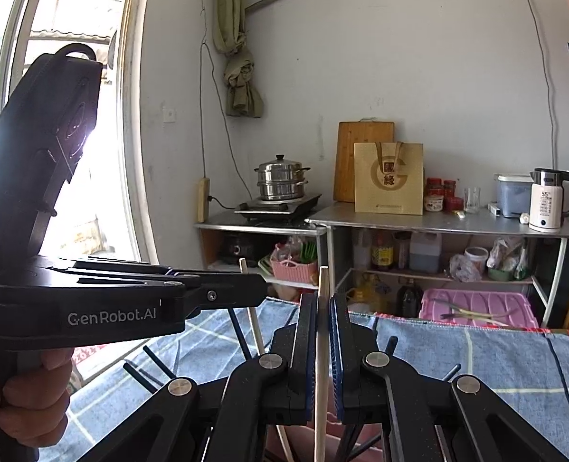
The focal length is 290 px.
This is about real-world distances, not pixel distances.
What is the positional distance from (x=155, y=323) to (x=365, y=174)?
1.245 m

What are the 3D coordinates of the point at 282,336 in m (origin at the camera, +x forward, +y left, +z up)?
(0.093, 0.001, -0.035)

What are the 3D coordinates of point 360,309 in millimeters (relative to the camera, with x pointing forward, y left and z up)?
(1413, -378, -402)

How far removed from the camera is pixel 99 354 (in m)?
1.290

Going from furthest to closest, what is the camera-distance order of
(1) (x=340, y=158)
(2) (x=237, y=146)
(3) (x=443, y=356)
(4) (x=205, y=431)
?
(2) (x=237, y=146), (1) (x=340, y=158), (3) (x=443, y=356), (4) (x=205, y=431)

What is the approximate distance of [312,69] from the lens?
1488 mm

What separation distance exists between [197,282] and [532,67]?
66.97 inches

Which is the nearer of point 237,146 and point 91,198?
point 237,146

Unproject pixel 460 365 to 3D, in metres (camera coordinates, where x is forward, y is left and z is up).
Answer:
(0.333, -0.248, -0.198)

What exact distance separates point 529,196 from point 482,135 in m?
0.405

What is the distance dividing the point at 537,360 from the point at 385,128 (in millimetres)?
1303

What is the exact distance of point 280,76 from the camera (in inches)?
62.36

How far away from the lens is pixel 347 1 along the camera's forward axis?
126.4 cm

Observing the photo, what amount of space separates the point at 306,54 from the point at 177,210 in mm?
1126

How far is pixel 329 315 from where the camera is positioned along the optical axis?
10.7 centimetres

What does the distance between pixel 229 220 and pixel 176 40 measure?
1.005 m

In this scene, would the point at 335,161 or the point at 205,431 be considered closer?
the point at 205,431

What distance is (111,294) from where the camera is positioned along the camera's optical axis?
0.072 metres

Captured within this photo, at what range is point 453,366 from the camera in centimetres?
34.7

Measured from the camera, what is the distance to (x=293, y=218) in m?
1.321

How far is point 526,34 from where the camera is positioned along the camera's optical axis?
0.840 meters

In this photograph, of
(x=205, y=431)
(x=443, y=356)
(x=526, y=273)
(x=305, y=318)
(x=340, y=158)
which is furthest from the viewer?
(x=340, y=158)

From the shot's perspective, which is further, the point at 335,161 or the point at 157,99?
the point at 335,161
